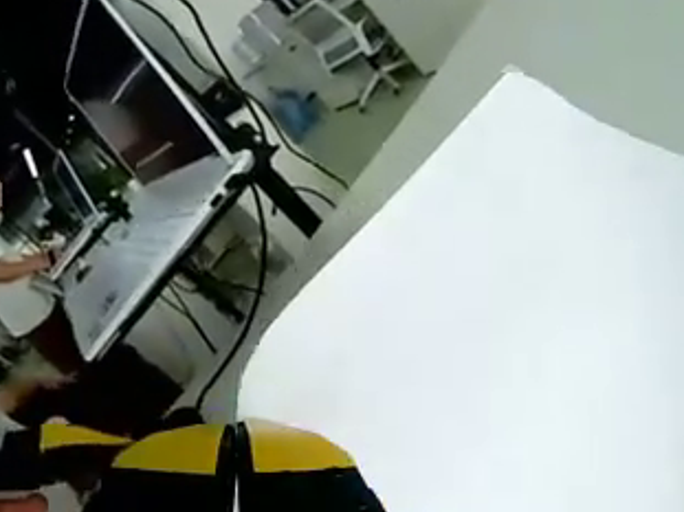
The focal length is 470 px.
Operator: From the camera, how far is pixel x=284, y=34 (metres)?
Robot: 3.281 m.
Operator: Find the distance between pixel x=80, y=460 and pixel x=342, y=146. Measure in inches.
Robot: 118.9 in.
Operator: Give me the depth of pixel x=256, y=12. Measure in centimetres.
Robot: 335.3 cm.
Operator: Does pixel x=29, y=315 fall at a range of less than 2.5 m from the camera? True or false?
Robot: True.
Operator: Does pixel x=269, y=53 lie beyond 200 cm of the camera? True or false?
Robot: True.
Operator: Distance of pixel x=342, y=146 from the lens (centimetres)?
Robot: 307.9 cm.
